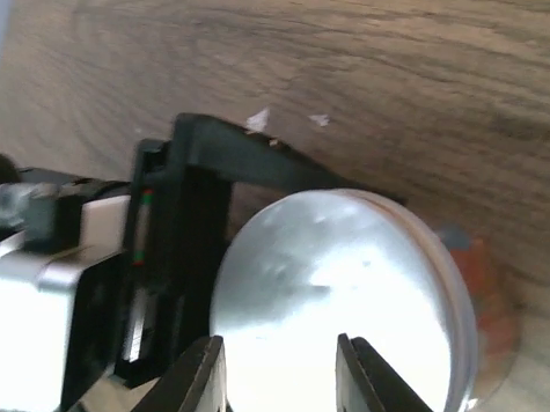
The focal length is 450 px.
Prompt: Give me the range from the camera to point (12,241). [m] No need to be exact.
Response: About 0.12 m

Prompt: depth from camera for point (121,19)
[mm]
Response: About 362 mm

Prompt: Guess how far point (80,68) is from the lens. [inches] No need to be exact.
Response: About 16 in

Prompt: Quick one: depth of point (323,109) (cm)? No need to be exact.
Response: About 22 cm

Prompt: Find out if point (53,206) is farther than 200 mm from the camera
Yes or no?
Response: No

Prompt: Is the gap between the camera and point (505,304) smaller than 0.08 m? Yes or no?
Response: No

